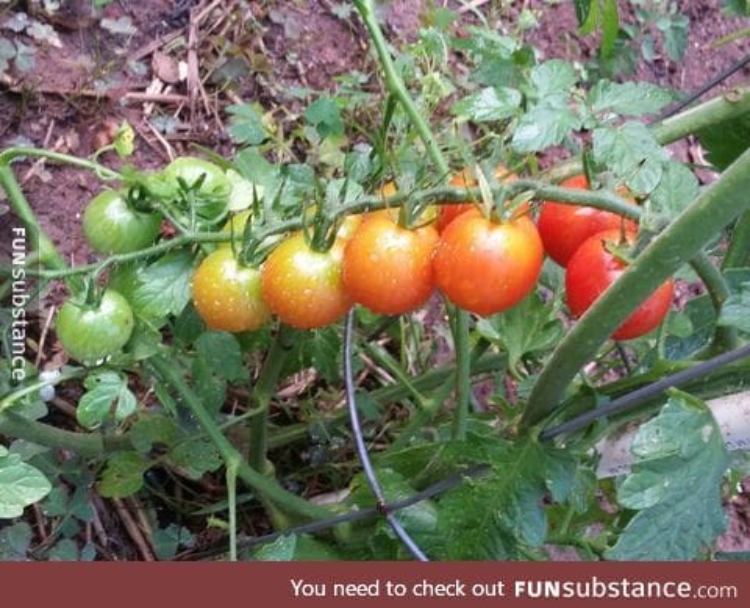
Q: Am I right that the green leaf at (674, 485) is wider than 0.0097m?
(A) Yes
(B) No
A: (A) Yes
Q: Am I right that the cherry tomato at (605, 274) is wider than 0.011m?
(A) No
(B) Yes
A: (B) Yes
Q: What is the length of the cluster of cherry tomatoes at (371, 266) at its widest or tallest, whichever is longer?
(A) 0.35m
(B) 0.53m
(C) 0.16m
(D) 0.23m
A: (C) 0.16m
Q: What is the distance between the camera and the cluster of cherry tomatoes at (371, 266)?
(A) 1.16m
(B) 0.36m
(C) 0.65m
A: (B) 0.36m
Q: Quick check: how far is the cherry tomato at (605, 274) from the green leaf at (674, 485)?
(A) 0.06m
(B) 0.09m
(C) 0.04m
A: (A) 0.06m
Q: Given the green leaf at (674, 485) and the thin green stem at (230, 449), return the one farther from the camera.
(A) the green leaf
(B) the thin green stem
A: (B) the thin green stem
